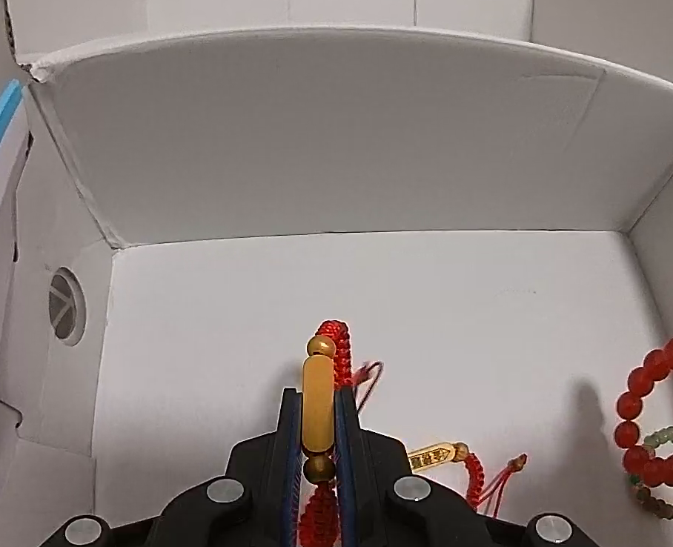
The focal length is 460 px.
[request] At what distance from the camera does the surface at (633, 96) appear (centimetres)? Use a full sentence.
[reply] From the viewpoint of this photo, the surface at (633, 96) is 17.5 centimetres away.
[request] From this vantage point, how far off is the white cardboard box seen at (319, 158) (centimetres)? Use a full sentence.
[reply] The estimated depth of the white cardboard box seen at (319, 158) from the camera is 20.0 centimetres.
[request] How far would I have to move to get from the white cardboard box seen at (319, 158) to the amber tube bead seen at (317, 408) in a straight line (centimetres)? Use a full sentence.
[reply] Measured in 3D, the distance from the white cardboard box seen at (319, 158) to the amber tube bead seen at (317, 408) is 12.6 centimetres.
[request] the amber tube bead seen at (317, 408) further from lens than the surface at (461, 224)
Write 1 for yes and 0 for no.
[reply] 0
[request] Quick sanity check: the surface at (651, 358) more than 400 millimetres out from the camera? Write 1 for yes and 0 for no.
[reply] 0
